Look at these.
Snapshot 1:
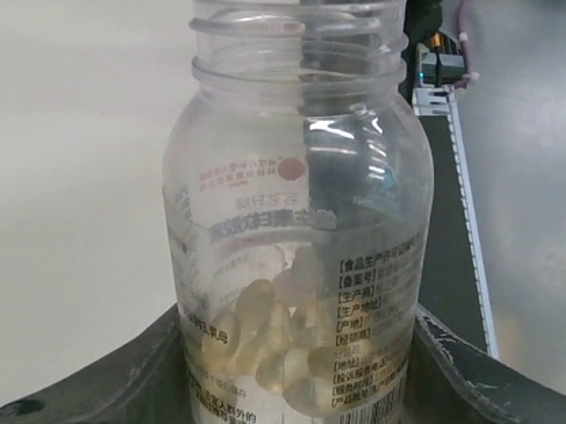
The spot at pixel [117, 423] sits 80 mm from the camera.
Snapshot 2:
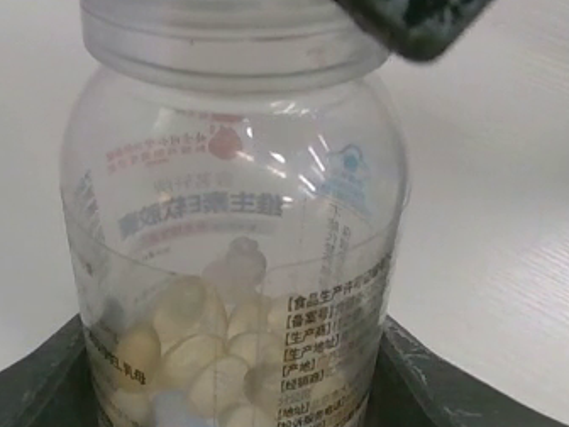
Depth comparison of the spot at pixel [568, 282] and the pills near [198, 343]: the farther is the spot at pixel [568, 282].
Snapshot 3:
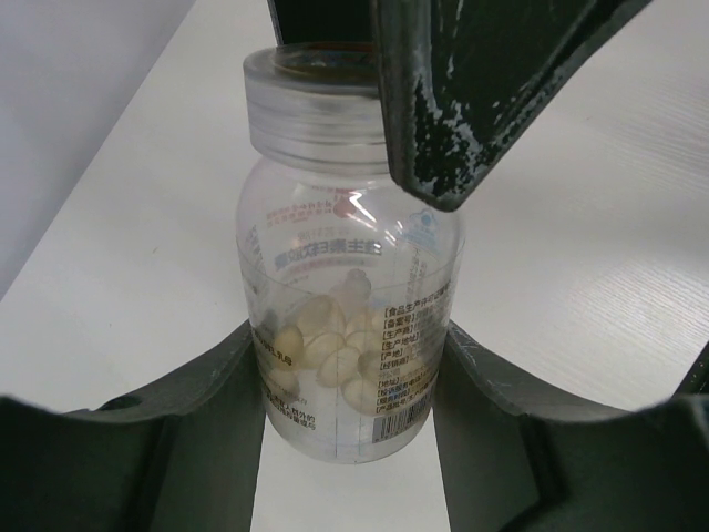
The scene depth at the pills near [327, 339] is 90 mm.
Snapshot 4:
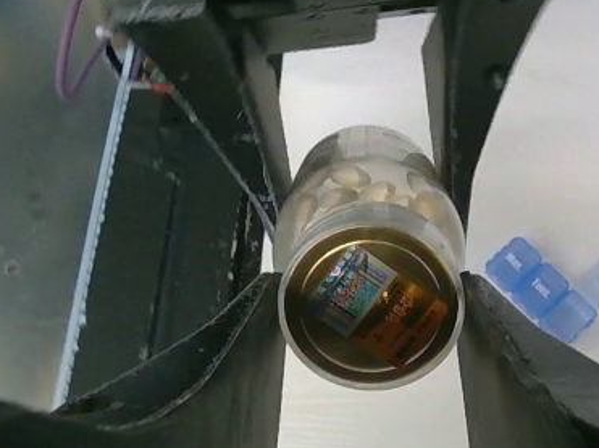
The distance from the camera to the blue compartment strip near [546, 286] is 463 mm.
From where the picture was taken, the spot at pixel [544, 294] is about 462 mm away.
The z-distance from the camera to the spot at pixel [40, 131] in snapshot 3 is 530 mm.
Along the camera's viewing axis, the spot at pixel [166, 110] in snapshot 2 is 73 mm out.
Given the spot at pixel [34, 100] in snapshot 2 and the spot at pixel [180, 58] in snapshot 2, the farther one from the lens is the spot at pixel [34, 100] in snapshot 2.
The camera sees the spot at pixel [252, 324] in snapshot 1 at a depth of 97 mm.
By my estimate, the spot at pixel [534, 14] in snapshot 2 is 450 mm from the camera.
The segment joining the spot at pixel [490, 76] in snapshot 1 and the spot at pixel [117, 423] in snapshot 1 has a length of 545 mm.
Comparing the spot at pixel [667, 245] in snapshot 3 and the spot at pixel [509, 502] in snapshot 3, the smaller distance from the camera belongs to the spot at pixel [509, 502] in snapshot 3.
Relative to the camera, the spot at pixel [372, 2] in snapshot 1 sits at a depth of 87 mm.
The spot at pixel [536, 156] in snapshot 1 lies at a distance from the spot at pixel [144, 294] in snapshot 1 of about 387 mm.
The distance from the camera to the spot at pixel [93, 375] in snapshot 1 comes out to 92 mm.
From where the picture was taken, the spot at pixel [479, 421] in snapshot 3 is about 83 mm away.
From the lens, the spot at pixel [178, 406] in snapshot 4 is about 76 mm away.
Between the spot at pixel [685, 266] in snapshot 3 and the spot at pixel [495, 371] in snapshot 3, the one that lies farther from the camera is the spot at pixel [685, 266] in snapshot 3.
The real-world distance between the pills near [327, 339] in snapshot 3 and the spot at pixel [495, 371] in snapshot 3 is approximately 36 mm.
